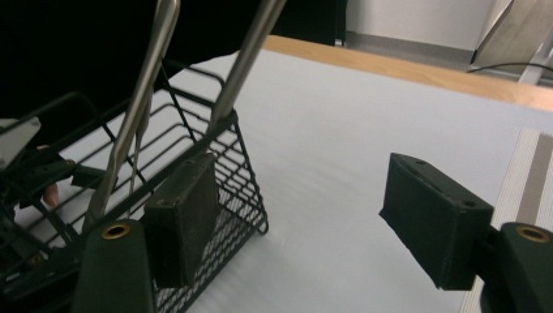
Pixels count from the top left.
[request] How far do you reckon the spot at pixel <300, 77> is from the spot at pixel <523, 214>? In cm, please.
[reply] roughly 30.9 cm
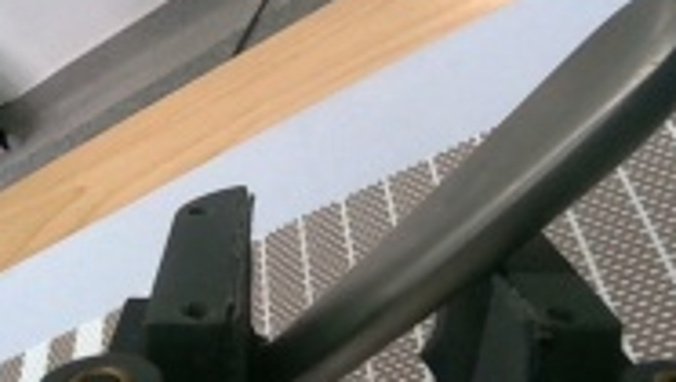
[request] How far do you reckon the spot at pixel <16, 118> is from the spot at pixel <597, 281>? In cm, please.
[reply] roughly 195.7 cm
